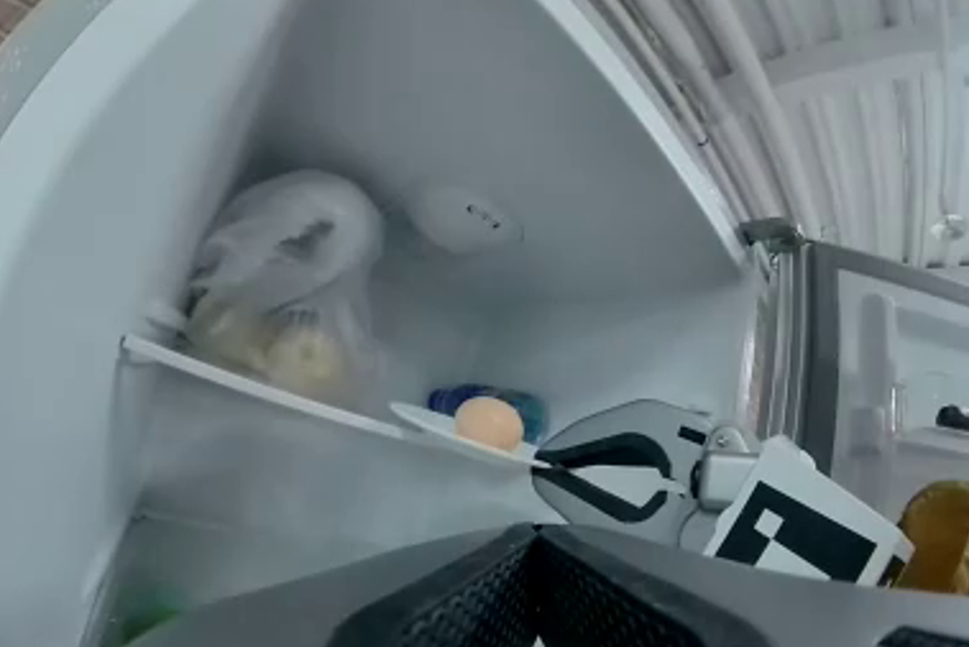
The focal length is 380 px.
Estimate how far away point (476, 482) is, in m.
0.519
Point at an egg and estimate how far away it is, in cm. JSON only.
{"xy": [489, 420], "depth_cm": 28.3}
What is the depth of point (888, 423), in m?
0.242
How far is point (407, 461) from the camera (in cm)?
54.8
